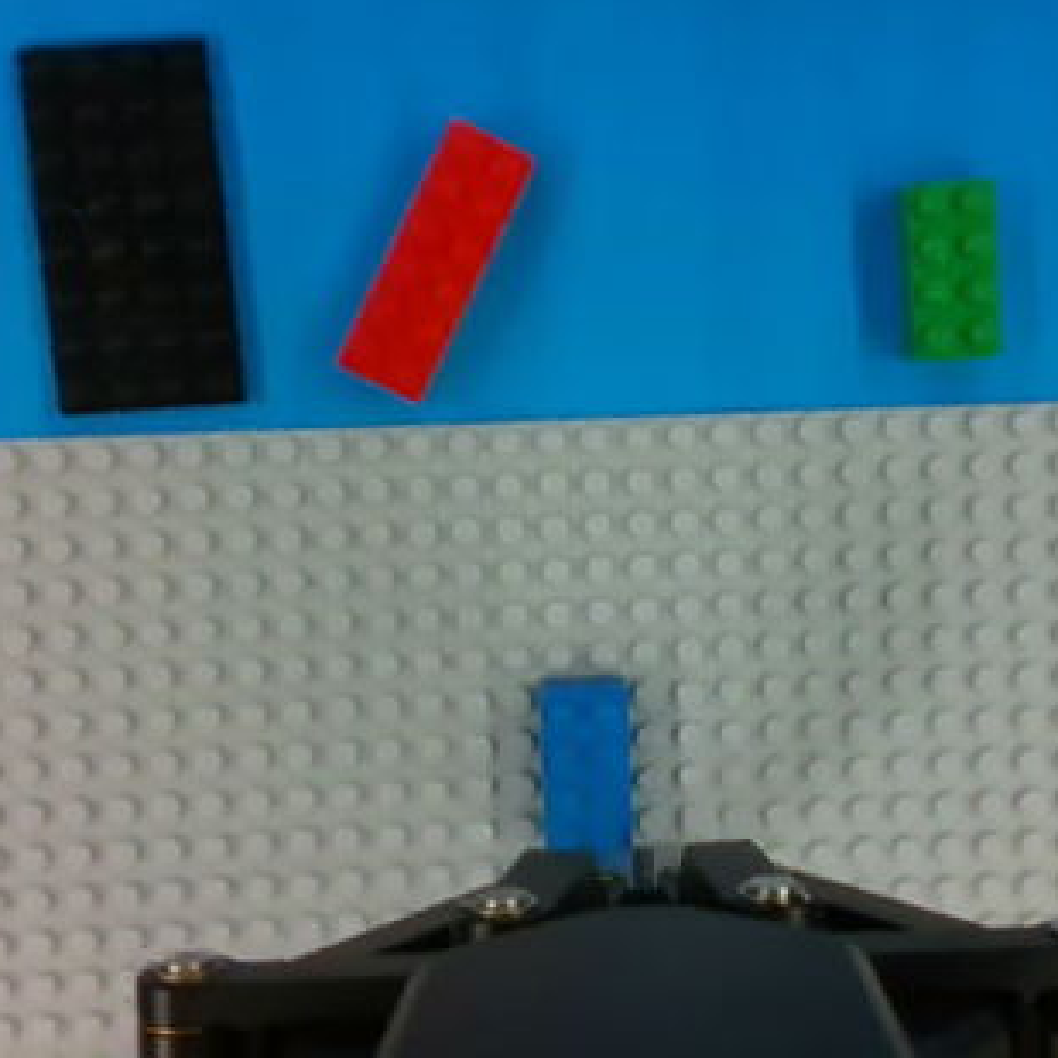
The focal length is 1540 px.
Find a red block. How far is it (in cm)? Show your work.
Position in the image: (439, 258)
Edges: (376, 382), (495, 139)
Size in pixels = sqrt((495 - 376)**2 + (382 - 139)**2) = 271 px
True size ~ 4.7 cm
Depth = focal length * true size / size in pixels = 1540 * 4.7 / 271 = 26.7 cm
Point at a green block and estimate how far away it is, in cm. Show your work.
Position in the image: (950, 272)
Edges: (943, 184), (956, 358)
Size in pixels = sqrt((956 - 943)**2 + (358 - 184)**2) = 174 px
True size ~ 3.1 cm
Depth = focal length * true size / size in pixels = 1540 * 3.1 / 174 = 27.4 cm
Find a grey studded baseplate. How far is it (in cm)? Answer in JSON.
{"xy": [59, 648], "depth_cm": 27.5}
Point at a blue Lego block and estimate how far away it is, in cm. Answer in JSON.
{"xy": [587, 765], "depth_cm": 27.9}
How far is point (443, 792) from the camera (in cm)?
28.3
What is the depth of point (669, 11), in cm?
27.8
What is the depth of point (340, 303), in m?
0.277
